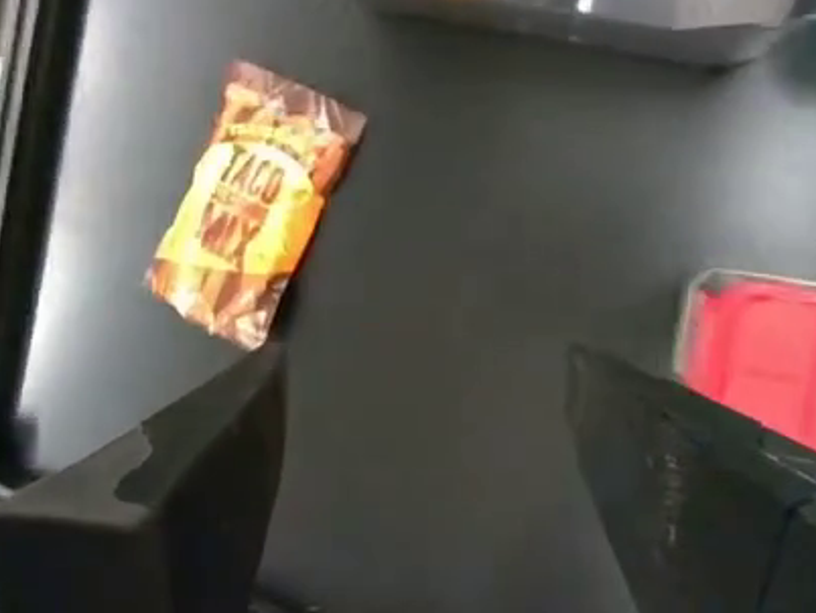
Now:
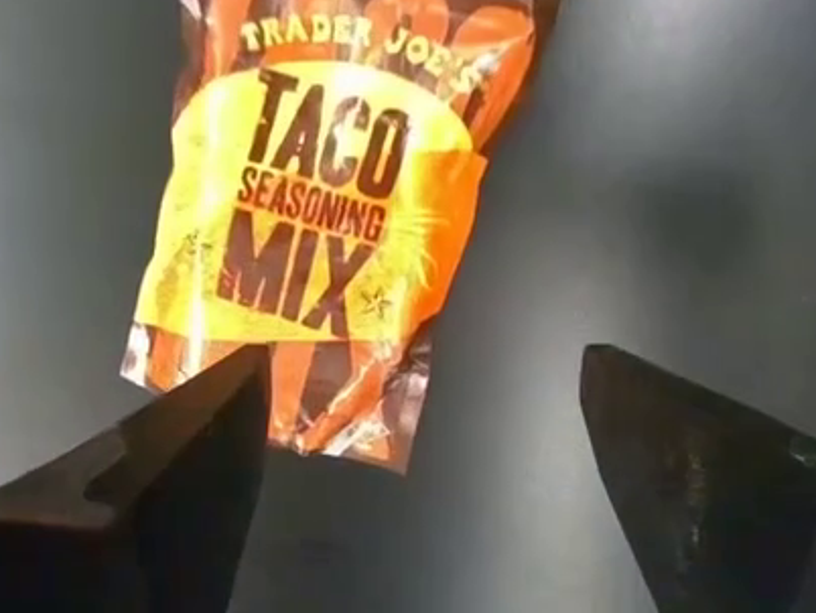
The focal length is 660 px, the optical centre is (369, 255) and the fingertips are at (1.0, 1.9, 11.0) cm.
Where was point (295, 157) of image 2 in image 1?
[238, 182]
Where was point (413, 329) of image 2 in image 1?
[274, 273]
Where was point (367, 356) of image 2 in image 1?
[250, 283]
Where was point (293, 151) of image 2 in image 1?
[238, 179]
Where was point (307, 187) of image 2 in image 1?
[240, 196]
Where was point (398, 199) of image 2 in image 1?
[275, 206]
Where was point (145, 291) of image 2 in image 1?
[164, 239]
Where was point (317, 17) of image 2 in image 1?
[260, 126]
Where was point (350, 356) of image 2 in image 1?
[241, 281]
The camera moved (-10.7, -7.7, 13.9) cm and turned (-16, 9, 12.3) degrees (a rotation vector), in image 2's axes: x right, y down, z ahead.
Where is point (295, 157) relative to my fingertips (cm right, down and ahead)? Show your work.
In image 1: (238, 182)
Lens distortion: small
With the camera's turn undone = (238, 182) rotated by (16, -9, -12.3) degrees = (77, 23)
Shift in x = 77 − 295 = -218 px
Pixels from centre = 77 − 369 = -292 px
Depth = (focal length × move right − pixels from centre × move ahead) / shift = (660 × (-10.7) − (-292) × 13.9) / (-218) = (-7062 − (-4058.8)) / (-218) = -3003.2 / (-218) = 13.8 cm
Right of the camera = (x − centre x) × depth / focal length = (295 − 369) × 13.8 / 660 = -1.5 cm
Down from the camera = (y − centre y) × depth / focal length = (157 − 255) × 13.8 / 660 = -2.0 cm
From the fingertips = (right, down, depth) − fingertips = (-1.5, -2.0, 13.8) − (1.0, 1.9, 11.0) = (-2.5, -3.9, 2.8) cm
Would the fingertips close on that exact spot? no
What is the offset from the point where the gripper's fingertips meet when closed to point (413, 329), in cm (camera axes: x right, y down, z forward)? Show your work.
In image 1: (274, 273)
Lens distortion: small
With the camera's turn undone = (274, 273) rotated by (16, -9, -12.3) degrees = (147, 117)
Shift in x = 147 − 413 = -266 px
Pixels from centre = 147 − 369 = -222 px
Depth = (focal length × move right − pixels from centre × move ahead) / shift = (660 × (-10.7) − (-222) × 13.9) / (-266) = (-7062 − (-3085.8)) / (-266) = -3976.2 / (-266) = 14.9 cm
Right of the camera = (x − centre x) × depth / focal length = (413 − 369) × 14.9 / 660 = 1.0 cm
Down from the camera = (y − centre y) × depth / focal length = (329 − 255) × 14.9 / 660 = 1.7 cm
From the fingertips = (right, down, depth) − fingertips = (1.0, 1.7, 14.9) − (1.0, 1.9, 11.0) = (0.0, -0.2, 3.9) cm
Would the fingertips close on that exact spot? no
